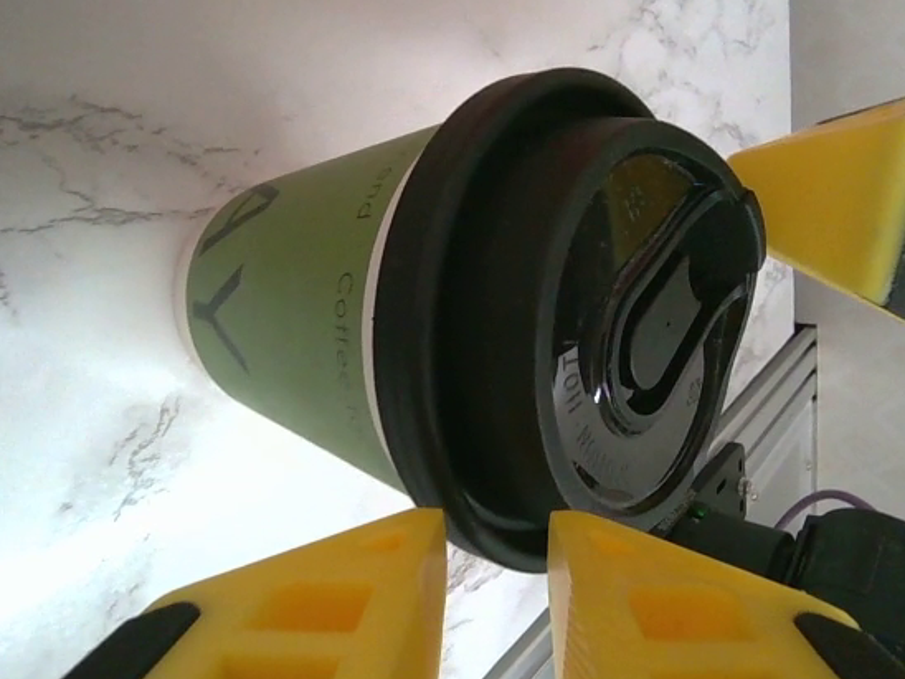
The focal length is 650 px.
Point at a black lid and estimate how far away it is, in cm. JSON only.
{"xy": [573, 364], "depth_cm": 9.8}
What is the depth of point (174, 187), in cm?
16.5
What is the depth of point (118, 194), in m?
0.155
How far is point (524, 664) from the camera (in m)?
0.306
